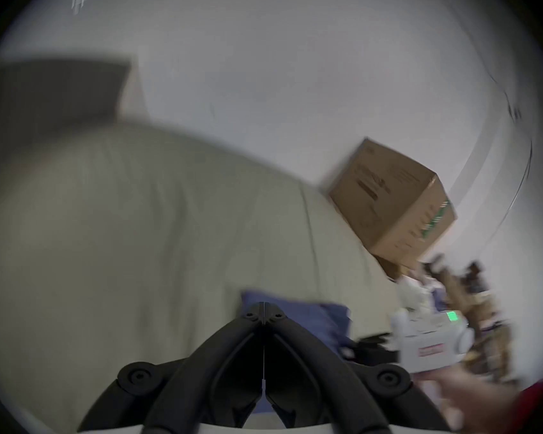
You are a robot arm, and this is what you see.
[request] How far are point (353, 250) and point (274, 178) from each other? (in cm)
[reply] Roughly 48.5 cm in a straight line.
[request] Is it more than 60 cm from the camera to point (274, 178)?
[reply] yes
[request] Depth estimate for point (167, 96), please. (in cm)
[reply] Estimated at 76.5 cm.
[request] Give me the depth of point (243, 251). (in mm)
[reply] Close to 360 mm.
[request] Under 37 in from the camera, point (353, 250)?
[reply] yes
